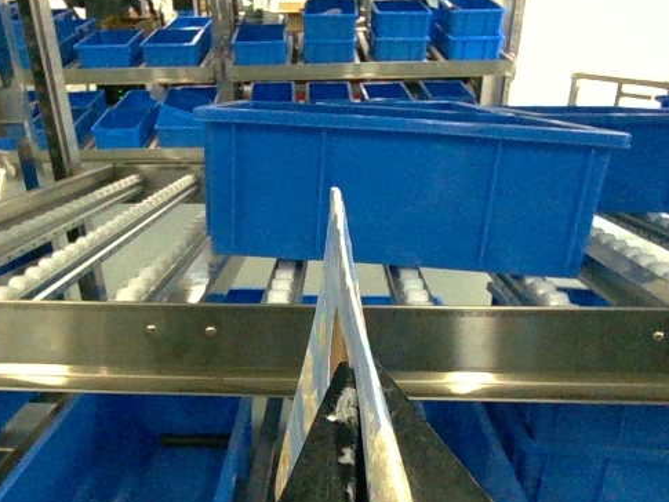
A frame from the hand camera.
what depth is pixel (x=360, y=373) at 9.1 cm
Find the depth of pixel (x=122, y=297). 58.9 cm
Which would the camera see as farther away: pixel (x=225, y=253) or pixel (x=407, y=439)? pixel (x=225, y=253)
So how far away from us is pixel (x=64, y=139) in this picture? 122.2 cm
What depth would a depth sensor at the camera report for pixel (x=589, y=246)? 73.4 cm
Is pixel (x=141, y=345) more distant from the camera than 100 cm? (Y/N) N
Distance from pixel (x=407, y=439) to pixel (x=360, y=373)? 1.7 cm
